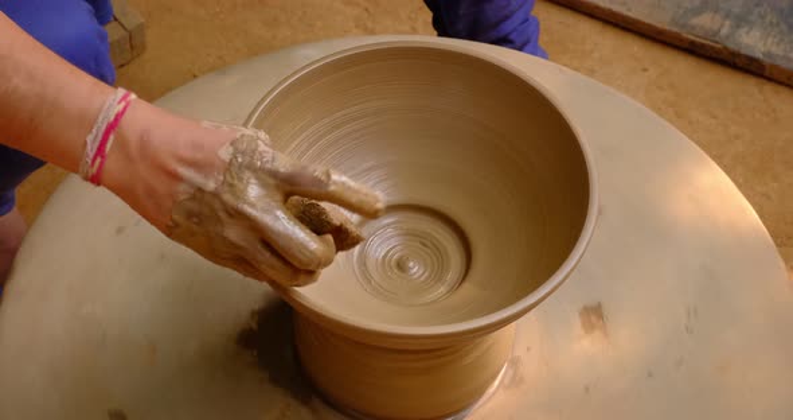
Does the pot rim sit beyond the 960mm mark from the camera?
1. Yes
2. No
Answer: 2
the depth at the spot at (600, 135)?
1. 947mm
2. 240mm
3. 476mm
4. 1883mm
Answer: 1
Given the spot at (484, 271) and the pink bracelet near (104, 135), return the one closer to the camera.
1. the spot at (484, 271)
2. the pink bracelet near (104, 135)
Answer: 2
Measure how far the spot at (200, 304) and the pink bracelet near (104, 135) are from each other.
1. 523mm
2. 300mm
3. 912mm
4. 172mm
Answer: 4
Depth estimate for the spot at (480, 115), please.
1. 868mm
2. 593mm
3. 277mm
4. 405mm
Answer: 1
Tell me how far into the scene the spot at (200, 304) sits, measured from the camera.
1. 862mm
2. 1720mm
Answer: 1
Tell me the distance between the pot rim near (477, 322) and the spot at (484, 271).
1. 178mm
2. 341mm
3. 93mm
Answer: 1
